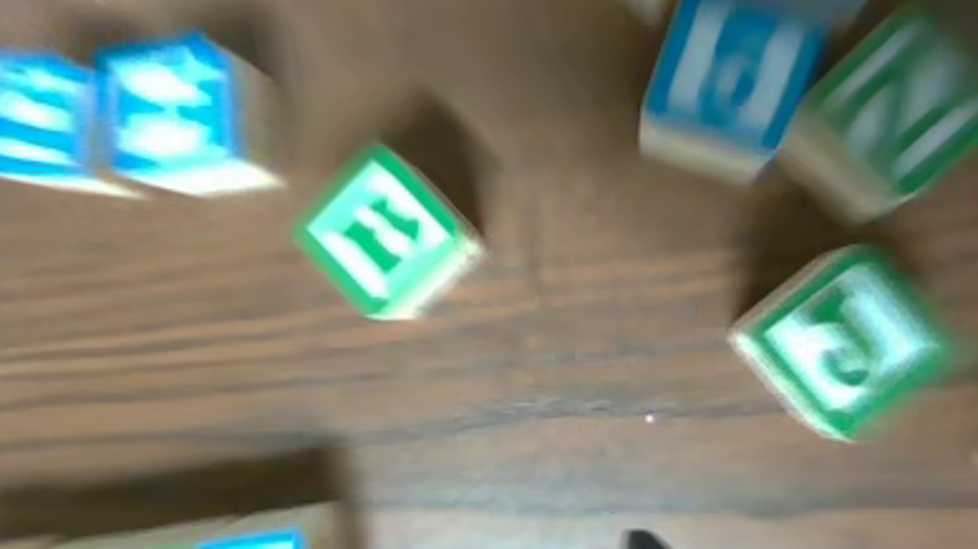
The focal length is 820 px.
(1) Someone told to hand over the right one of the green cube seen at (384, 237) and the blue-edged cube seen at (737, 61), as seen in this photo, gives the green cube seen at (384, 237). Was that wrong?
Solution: Yes
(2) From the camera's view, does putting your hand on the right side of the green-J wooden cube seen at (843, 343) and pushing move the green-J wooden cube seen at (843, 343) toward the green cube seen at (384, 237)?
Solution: Yes
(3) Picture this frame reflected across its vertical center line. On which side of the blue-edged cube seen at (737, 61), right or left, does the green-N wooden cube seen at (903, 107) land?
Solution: Left
